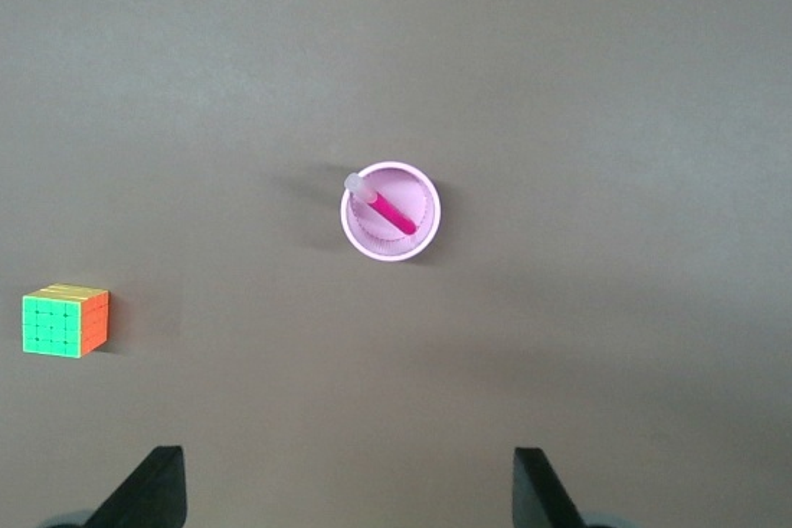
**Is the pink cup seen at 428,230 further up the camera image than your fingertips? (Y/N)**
Y

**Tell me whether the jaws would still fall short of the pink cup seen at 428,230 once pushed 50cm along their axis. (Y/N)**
N

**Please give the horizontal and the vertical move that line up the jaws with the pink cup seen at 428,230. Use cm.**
right by 4.9cm and up by 6.9cm

